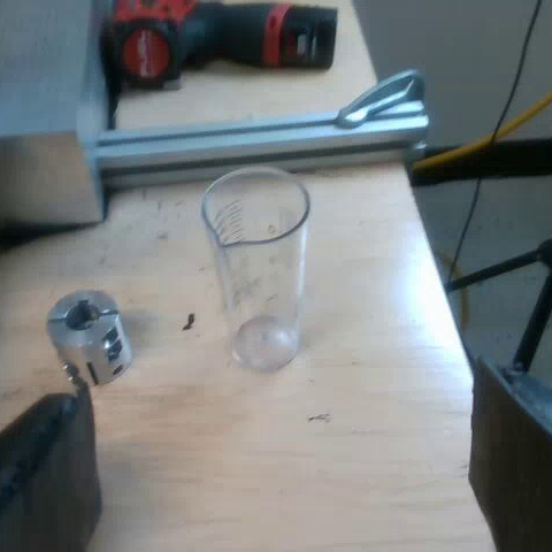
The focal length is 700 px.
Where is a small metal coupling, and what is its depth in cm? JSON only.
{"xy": [90, 336], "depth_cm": 39.4}
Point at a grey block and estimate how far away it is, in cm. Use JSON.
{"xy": [30, 109], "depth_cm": 46.1}
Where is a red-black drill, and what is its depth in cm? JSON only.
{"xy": [220, 32], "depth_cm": 61.9}
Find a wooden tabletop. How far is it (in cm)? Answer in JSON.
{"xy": [352, 460], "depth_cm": 38.2}
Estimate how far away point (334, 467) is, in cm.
37.9
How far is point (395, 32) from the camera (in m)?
1.326
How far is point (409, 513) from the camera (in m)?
0.361
